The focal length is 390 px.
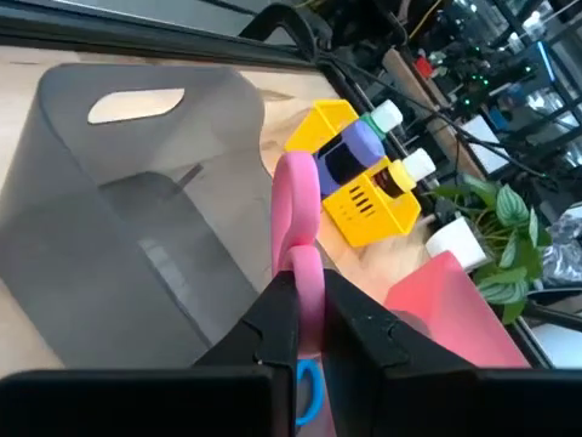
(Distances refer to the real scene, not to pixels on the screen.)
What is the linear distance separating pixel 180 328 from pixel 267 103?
1.189 feet

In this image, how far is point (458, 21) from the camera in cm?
405.3

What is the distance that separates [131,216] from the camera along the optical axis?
0.691 ft

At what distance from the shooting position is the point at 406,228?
377mm

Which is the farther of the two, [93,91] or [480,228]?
[480,228]

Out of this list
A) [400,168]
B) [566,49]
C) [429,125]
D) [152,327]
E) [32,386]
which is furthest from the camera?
[566,49]

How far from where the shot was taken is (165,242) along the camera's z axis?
0.221 metres

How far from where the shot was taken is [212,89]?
0.669 ft

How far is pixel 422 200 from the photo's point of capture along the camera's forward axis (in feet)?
2.239

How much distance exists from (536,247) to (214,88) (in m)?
0.492

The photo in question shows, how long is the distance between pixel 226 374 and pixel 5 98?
220mm

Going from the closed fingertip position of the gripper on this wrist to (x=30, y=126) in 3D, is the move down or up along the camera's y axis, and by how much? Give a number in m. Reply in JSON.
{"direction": "up", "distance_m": 0.046}

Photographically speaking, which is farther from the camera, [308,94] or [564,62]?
[564,62]

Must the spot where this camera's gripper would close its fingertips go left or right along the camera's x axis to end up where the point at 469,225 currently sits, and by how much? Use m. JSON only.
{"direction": "right", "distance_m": 0.245}

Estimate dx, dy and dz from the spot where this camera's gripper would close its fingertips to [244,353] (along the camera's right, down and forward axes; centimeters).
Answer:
(-1.3, 0.1, -4.8)

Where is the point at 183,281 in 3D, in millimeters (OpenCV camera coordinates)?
(-60, 35, 216)

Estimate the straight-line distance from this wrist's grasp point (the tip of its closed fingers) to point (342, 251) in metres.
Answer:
0.278

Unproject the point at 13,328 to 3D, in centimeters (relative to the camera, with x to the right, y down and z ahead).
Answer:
(-10.5, 4.1, 14.2)

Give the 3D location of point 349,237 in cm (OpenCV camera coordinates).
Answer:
(5.8, 1.9, 39.7)

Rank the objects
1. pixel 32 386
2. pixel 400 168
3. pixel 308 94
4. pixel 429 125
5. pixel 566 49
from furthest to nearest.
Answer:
1. pixel 566 49
2. pixel 429 125
3. pixel 308 94
4. pixel 400 168
5. pixel 32 386

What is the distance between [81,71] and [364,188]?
0.918 ft

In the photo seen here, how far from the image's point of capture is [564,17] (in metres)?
4.098

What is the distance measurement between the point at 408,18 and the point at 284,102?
4.305 meters

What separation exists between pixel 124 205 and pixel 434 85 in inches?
89.93

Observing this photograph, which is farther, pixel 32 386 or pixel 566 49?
pixel 566 49

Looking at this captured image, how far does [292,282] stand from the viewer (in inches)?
3.72

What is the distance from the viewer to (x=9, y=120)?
0.184 m
